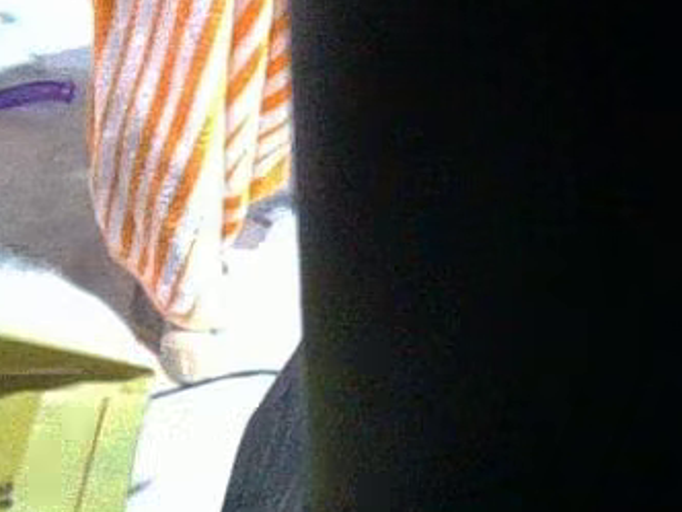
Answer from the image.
What's the range from the camera to the spot at x=181, y=231? [inches] Answer in JSON.
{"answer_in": 35.7}
What's the range from the camera to the spot at x=9, y=237? [inches] Answer in JSON.
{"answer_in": 43.5}
What's the range from the camera to the spot at x=66, y=311? [inches] Answer in JSON.
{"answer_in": 40.7}
